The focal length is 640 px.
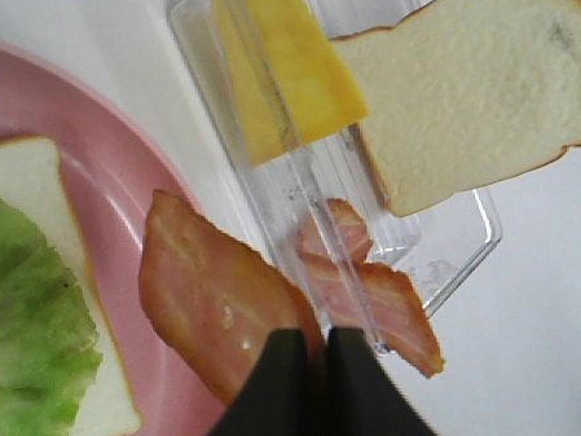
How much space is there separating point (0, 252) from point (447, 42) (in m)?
0.231

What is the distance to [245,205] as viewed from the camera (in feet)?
0.996

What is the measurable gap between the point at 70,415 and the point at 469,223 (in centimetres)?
24.9

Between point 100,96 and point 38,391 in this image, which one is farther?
point 100,96

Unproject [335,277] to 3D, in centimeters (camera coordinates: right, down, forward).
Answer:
(2.0, 2.6, 28.4)

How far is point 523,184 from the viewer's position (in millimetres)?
506

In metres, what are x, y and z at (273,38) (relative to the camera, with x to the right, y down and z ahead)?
(-0.006, -0.069, 0.246)

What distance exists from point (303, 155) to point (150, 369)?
10.3cm

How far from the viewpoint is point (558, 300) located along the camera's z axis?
51.7 centimetres

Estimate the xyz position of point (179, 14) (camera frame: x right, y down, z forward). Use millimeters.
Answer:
(-50, -91, 287)

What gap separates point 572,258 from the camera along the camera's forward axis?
547 mm

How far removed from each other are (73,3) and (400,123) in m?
0.171

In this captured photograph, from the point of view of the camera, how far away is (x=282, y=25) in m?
0.240

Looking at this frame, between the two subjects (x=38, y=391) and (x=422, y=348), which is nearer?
(x=38, y=391)

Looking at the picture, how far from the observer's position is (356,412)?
0.087 m

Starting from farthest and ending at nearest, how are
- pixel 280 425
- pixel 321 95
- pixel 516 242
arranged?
1. pixel 516 242
2. pixel 321 95
3. pixel 280 425

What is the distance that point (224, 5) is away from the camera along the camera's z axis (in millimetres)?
256

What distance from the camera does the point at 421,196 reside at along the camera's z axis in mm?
352

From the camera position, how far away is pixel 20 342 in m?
0.194

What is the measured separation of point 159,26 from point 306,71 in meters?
0.083

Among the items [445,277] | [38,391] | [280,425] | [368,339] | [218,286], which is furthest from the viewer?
[445,277]

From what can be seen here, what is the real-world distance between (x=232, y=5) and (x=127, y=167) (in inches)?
3.01

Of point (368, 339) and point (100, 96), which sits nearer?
point (100, 96)
